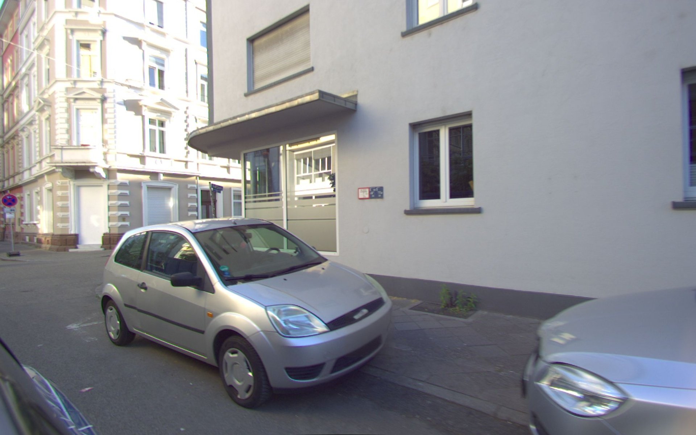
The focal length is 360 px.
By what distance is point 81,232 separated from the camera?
61.8 ft

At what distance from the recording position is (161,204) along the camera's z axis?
20.9 m

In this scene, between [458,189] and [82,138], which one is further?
[82,138]

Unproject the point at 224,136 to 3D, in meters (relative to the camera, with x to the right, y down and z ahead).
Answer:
(-2.92, -1.91, 8.94)

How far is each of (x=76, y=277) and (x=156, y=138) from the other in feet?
41.9

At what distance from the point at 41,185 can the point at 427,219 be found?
24312 mm

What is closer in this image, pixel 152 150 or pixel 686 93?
pixel 686 93

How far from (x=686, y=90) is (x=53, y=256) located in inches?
865

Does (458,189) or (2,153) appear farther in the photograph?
(2,153)

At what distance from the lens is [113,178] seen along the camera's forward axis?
18825 millimetres

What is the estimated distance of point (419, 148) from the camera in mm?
6117

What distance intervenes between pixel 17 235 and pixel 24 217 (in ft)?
10.9

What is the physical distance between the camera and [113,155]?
61.8ft

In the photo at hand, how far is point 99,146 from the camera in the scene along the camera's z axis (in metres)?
18.7

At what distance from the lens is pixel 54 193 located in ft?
63.1

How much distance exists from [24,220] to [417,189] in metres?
29.9

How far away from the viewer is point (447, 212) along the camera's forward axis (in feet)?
18.3

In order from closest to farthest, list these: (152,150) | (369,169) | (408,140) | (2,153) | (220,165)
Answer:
(408,140), (369,169), (152,150), (220,165), (2,153)

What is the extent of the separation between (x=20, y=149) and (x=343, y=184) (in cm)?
2955

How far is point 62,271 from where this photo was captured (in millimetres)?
10909

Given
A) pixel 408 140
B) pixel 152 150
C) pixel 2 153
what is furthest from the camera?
pixel 2 153

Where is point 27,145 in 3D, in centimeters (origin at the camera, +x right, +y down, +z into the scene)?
(-2168, -476, 2487)

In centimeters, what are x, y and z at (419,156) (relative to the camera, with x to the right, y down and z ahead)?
(130, -99, 610)
